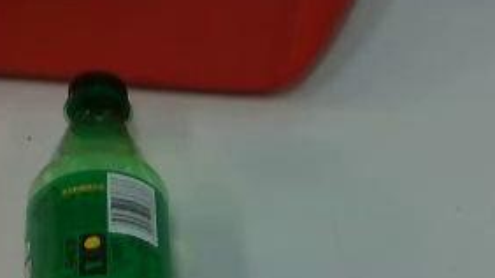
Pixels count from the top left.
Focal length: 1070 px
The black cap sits 51.7 cm from the camera.
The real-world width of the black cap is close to 2.8 cm.
